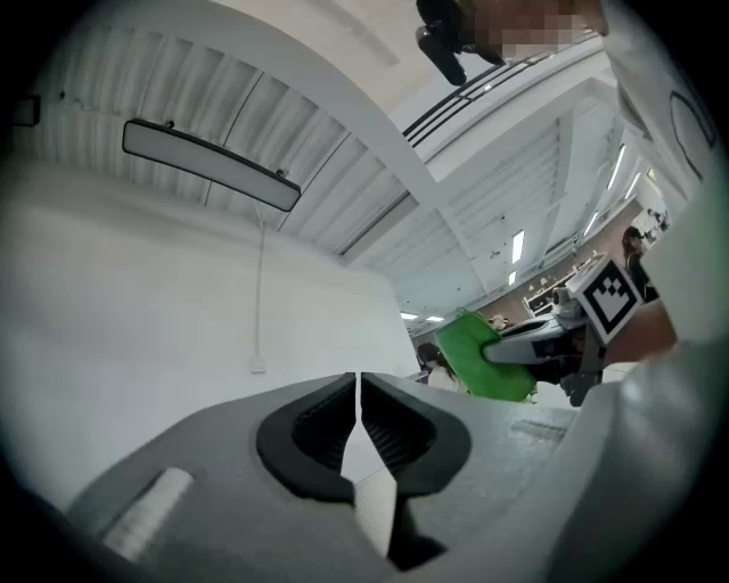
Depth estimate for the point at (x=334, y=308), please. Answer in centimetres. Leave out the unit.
160
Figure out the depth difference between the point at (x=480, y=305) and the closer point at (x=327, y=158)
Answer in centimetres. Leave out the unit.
389
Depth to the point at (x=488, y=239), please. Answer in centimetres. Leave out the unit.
239
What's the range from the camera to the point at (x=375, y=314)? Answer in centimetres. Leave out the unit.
201
